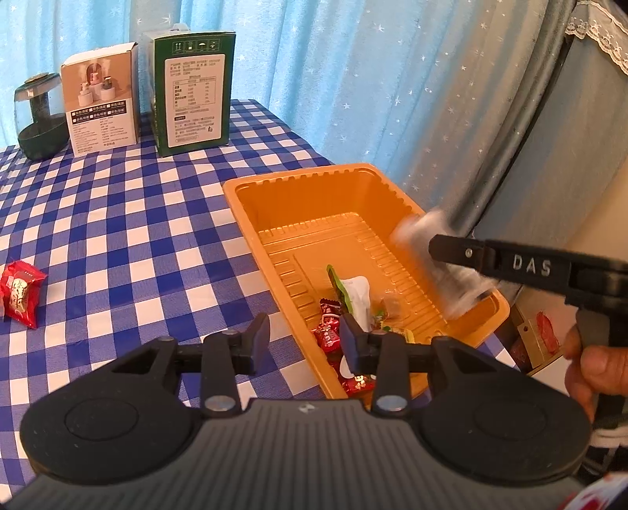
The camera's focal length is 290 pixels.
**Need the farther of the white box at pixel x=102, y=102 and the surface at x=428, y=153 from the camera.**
The surface at x=428, y=153

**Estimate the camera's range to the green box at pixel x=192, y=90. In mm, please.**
Around 382 millimeters

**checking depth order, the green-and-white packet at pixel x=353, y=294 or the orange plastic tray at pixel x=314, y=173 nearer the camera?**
The green-and-white packet

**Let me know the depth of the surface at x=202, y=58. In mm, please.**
Around 351 millimeters

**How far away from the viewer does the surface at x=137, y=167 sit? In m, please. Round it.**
Around 0.40 meters

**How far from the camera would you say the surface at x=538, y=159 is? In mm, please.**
Around 775 millimeters

